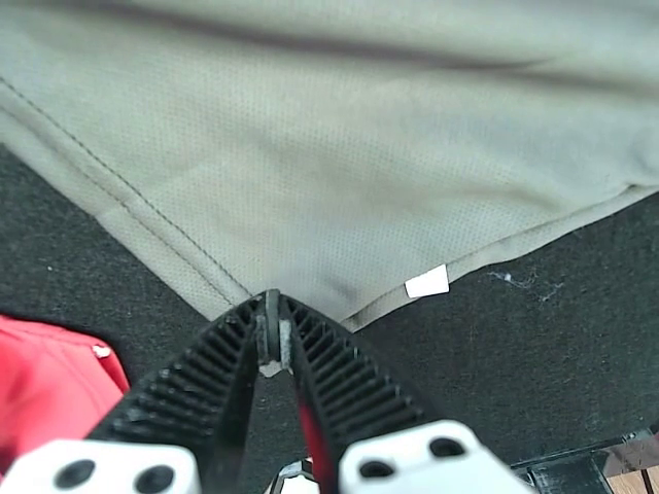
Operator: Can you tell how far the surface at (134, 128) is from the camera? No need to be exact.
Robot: Around 13 cm.
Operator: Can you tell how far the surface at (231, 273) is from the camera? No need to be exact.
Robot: Around 15 cm.
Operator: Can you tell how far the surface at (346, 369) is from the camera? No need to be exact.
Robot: Around 10 cm.
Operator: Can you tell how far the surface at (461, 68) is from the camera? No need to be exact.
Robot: Around 13 cm.
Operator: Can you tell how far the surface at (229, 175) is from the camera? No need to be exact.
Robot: Around 14 cm.
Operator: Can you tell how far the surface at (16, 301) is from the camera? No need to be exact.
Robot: Around 16 cm.
